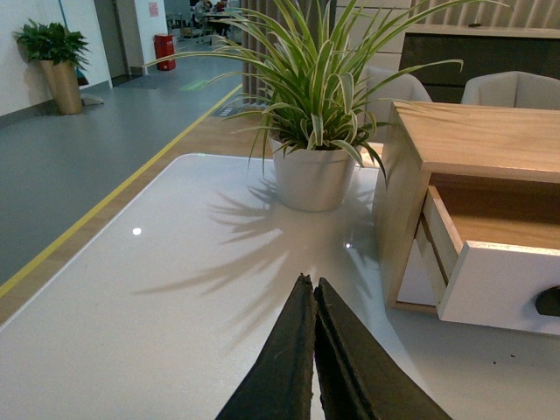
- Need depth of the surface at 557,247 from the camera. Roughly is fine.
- 36 cm
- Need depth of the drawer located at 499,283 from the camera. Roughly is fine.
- 26 cm
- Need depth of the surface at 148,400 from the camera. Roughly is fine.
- 35 cm
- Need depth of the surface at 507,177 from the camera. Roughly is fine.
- 34 cm
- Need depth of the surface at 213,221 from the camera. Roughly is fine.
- 64 cm
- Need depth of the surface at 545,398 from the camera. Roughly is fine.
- 36 cm
